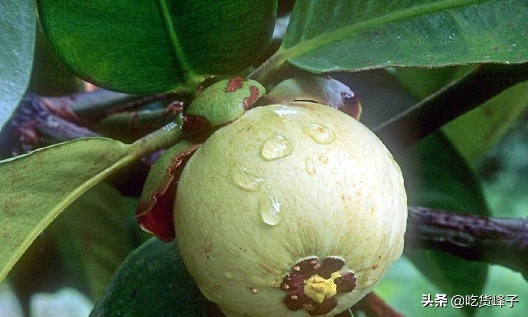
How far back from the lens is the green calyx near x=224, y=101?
approximately 0.247 meters

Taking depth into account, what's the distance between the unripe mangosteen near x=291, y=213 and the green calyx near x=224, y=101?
approximately 0.036 meters

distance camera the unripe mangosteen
approximately 0.227 meters

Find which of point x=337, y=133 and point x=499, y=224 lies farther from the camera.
point x=499, y=224

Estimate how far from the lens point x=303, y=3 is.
approximately 0.271 meters

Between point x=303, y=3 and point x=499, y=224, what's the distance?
approximately 0.116 meters

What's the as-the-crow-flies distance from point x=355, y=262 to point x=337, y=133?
approximately 0.030 meters

